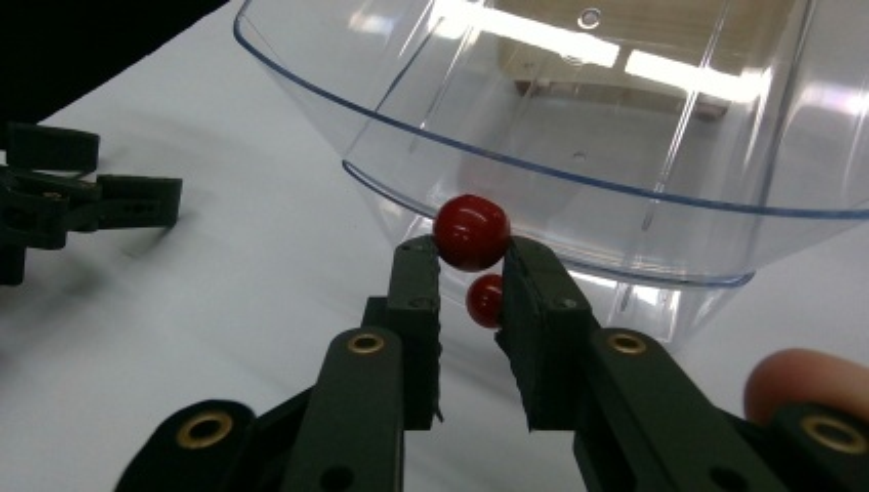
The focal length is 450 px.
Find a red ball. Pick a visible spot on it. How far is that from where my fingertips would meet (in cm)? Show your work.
Where the fingertips would meet: at (469, 271), depth: about 11.2 cm
Red ball: at (472, 222), depth: about 10.3 cm
Ahead = object depth - fingertip depth = 10.3 - 11.2 = -0.9 cm
Right of the fingertips: about 0.0 cm
Down from the fingertips: about -1.2 cm
Total distance = sqrt(ahead^2 + right^2 + down^2) = sqrt((-0.9)^2 + 0.0^2 + (-1.2)^2) = 1.5 cm
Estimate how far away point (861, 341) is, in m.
0.150
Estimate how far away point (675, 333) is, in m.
0.160
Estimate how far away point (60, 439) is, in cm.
16.7
